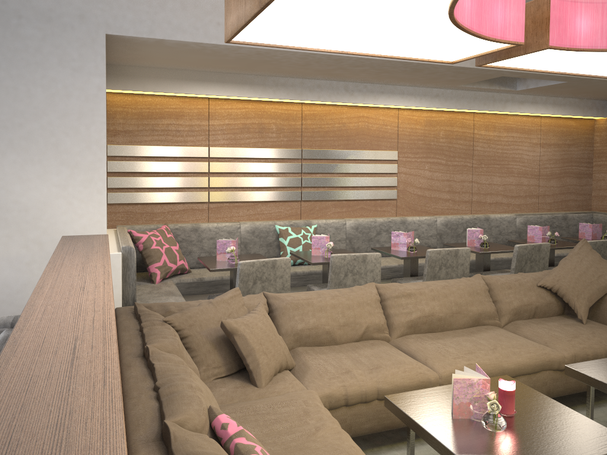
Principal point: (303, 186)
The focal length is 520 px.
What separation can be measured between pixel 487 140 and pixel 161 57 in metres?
3.72

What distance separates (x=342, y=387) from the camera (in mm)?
2398

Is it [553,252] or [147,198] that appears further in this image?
[553,252]

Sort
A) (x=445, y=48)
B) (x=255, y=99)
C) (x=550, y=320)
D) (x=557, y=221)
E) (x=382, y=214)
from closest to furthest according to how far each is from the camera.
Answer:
1. (x=445, y=48)
2. (x=550, y=320)
3. (x=255, y=99)
4. (x=382, y=214)
5. (x=557, y=221)

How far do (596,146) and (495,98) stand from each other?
177 centimetres

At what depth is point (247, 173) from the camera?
193 inches

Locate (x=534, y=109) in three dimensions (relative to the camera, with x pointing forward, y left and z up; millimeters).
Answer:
(5873, -2594, 856)

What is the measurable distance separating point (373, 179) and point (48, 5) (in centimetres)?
333

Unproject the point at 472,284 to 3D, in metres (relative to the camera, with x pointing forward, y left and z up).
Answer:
(3.33, -1.08, -0.63)

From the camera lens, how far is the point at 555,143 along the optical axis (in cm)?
625

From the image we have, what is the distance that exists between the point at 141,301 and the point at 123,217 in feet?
4.04

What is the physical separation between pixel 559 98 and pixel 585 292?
3.35 meters

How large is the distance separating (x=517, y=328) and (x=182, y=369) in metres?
2.22

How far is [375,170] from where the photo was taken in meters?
5.37

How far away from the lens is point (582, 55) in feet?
7.89

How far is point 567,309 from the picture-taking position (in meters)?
3.49

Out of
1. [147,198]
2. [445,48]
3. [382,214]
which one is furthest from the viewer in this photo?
[382,214]

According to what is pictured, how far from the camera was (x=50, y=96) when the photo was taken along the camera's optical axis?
10.3 ft

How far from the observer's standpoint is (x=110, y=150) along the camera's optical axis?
14.6 feet

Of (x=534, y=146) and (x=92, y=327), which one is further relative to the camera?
(x=534, y=146)

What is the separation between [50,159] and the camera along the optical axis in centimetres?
314

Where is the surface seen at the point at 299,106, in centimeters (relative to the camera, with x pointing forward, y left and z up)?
(506, 4, 77)

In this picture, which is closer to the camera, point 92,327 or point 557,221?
point 92,327
